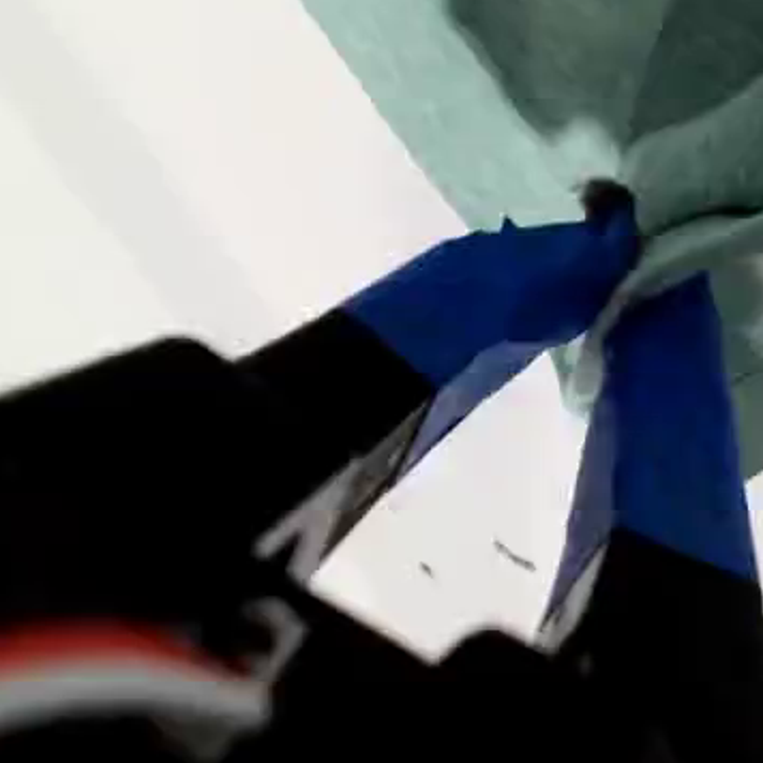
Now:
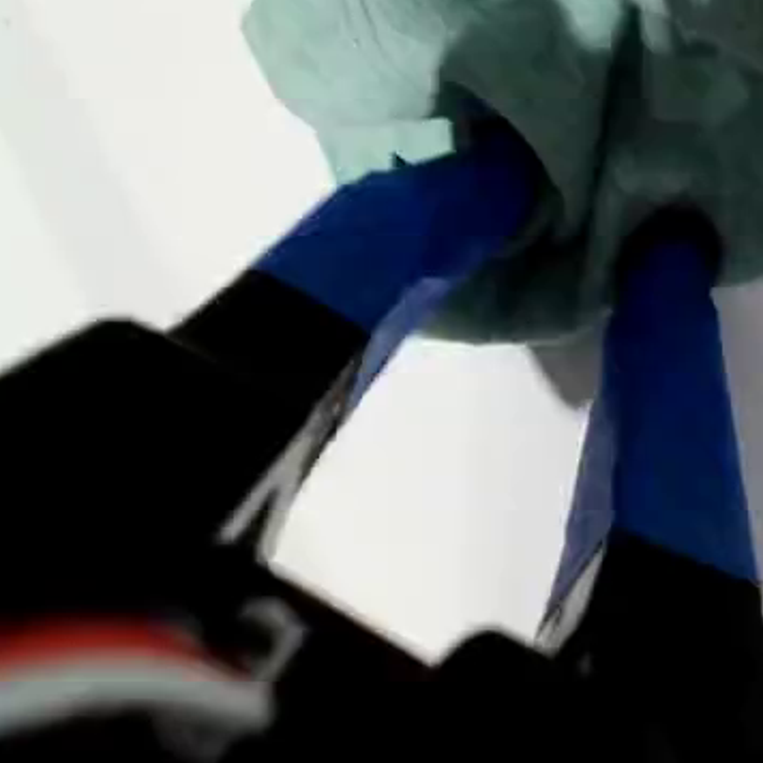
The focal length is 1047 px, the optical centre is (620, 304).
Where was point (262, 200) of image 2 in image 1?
out of view
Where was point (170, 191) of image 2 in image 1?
out of view
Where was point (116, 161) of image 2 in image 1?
out of view
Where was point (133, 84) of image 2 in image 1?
out of view
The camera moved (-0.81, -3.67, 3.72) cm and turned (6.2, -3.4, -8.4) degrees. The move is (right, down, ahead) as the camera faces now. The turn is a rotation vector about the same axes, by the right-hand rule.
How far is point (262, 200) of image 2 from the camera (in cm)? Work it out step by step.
Match in image 1: out of view, so can't triangulate
Estimated depth ~ 19.1 cm
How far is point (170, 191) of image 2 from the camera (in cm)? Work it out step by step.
Match in image 1: out of view, so can't triangulate
Estimated depth ~ 20.0 cm
